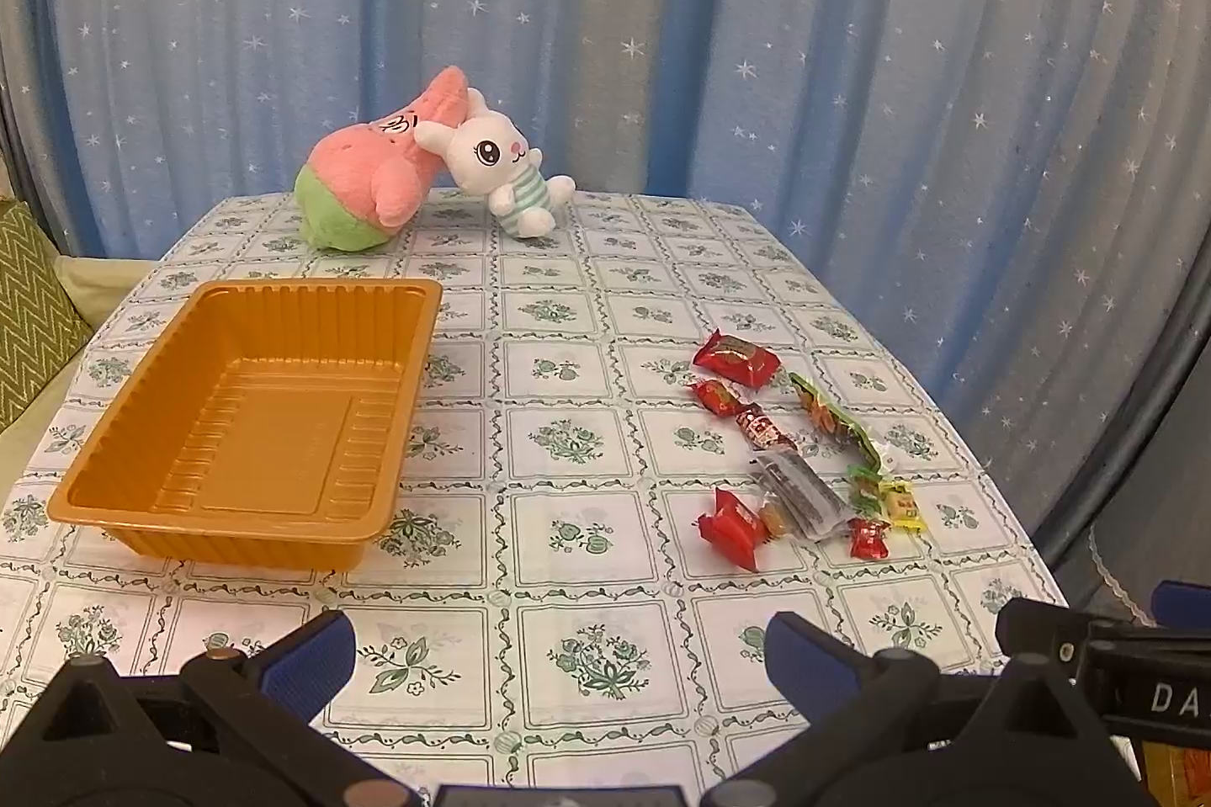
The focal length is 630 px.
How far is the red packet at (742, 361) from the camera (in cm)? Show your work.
Actual size ≈ 6.6 cm
Edges: (702, 346), (773, 374)
Size in pixels = sqrt((773 - 702)^2 + (374 - 346)^2) = 76 px
Distance from the camera = focal length * actual size / size in pixels = 630 * 6.6 / 76 = 54.7 cm
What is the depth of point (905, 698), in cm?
7.6
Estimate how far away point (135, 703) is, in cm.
6.9
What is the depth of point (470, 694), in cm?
30.4
